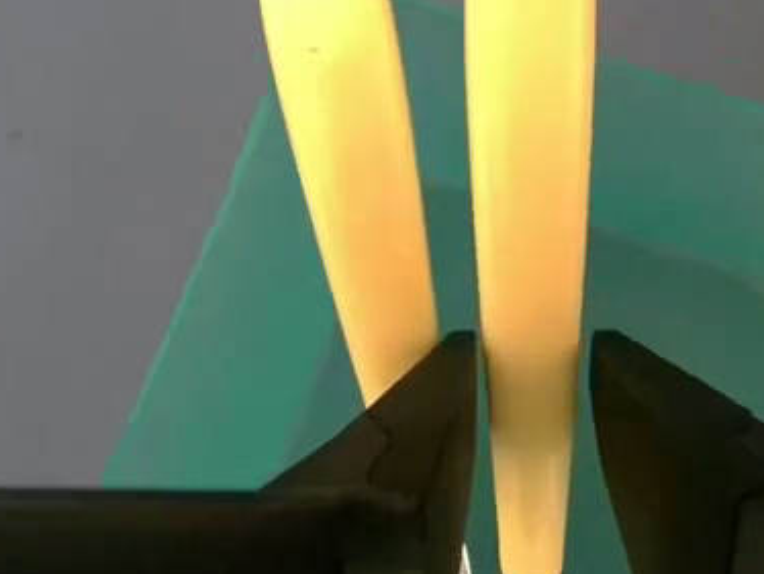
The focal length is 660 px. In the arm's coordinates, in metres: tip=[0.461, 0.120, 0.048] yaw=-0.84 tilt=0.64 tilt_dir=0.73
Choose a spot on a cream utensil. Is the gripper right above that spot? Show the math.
Cream utensil: at (526, 215)
Spot straight below the gripper: (531, 357)
Error right in the picture: about -0.004 m
Error up in the picture: about 0.013 m
Picture right, in the arm's axes = (cos(yaw), sin(yaw)) = (cos(-0.84), sin(-0.84)) = (0.667, -0.745)
Picture up, in the arm's axes = (-sin(yaw), cos(yaw)) = (0.745, 0.667)
Move = error right * picture right + error up * picture up = -0.004 * (0.667, -0.745) + 0.013 * (0.745, 0.667) = (0.007, 0.012) m
Target = tip + move = (0.461, 0.120) + (0.007, 0.012) = (0.468, 0.132) m
Length of the move = sqrt(0.007^2 + 0.012^2) = 0.014 m
Lined up (within 0.02 m)? 0.014 < 0.02, so yes
